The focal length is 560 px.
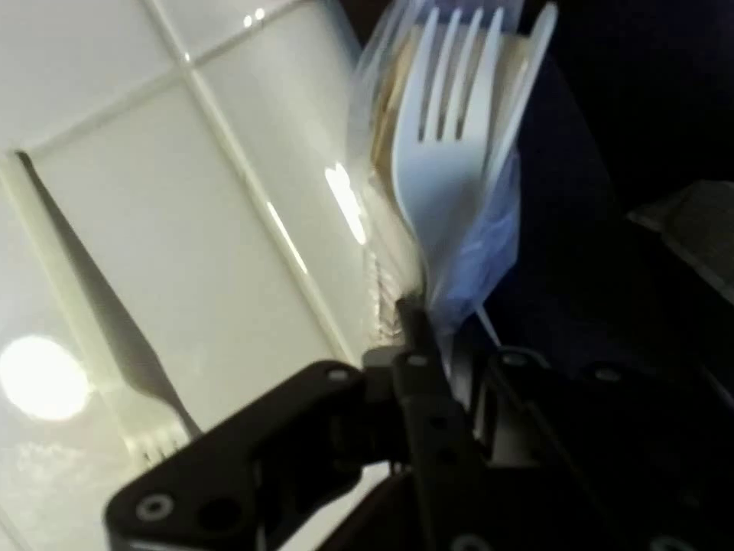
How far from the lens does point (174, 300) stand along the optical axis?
206 mm

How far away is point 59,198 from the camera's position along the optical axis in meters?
0.195

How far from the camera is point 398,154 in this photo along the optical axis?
0.499 ft

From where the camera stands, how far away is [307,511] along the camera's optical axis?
113mm

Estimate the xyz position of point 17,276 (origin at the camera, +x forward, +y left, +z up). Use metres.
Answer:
(0.200, 0.129, 0.000)

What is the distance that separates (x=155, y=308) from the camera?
0.207 metres

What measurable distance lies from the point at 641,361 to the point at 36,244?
0.524 metres

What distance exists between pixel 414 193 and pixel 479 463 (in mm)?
84

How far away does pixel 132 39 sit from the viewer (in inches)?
7.15

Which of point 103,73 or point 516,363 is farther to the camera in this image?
point 103,73

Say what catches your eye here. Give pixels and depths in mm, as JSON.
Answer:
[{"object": "loose white fork", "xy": [66, 267], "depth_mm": 200}]

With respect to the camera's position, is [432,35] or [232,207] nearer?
[432,35]

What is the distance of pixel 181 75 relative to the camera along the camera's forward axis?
18.5 cm

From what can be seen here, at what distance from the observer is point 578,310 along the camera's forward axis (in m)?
0.529

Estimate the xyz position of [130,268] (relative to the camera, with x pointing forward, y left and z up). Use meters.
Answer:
(0.203, 0.088, 0.003)

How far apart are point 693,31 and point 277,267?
0.627 meters

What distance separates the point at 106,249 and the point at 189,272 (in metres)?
0.031

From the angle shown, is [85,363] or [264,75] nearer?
[264,75]
